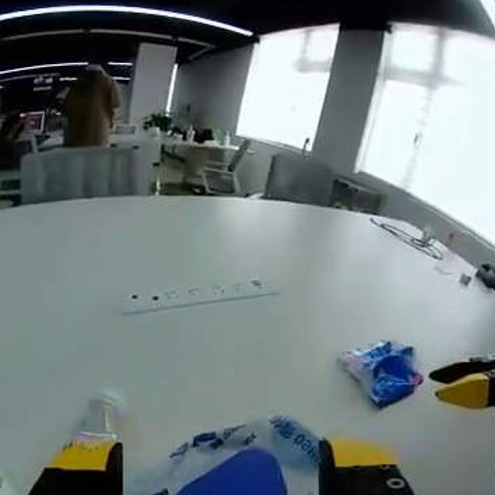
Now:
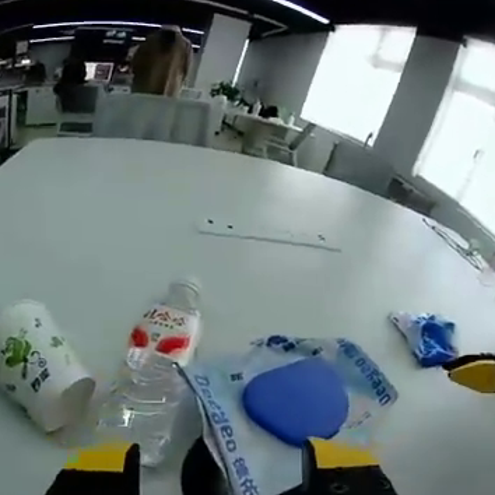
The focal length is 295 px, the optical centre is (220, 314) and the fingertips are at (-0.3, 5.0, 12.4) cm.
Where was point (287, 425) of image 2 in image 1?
out of view
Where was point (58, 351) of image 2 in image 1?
out of view
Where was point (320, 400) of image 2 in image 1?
[255, 493]
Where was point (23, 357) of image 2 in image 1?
out of view
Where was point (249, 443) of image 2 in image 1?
out of view
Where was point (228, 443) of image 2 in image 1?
out of view
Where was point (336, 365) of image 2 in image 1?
[272, 449]
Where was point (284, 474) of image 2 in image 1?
out of view
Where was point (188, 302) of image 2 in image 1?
[104, 423]
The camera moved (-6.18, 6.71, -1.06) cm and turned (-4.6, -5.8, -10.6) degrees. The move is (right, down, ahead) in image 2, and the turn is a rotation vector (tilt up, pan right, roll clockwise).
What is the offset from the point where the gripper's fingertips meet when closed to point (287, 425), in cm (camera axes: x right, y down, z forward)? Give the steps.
Same point in image 1: out of view, so can't triangulate
Depth ≈ 20.5 cm
Right of the camera ≈ 5.0 cm
Down from the camera ≈ 8.3 cm
Offset = (right, down, depth) - fingertips = (5.0, 8.3, 20.5) - (-0.3, 5.0, 12.4) = (5.3, 3.3, 8.1) cm
Between the fingers? no
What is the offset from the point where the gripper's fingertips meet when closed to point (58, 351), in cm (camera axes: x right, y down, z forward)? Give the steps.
Same point in image 1: out of view, so can't triangulate
Depth ≈ 17.8 cm
Right of the camera ≈ -11.1 cm
Down from the camera ≈ 2.5 cm
Offset = (right, down, depth) - fingertips = (-11.1, 2.5, 17.8) - (-0.3, 5.0, 12.4) = (-10.8, -2.5, 5.4) cm
Between the fingers? no
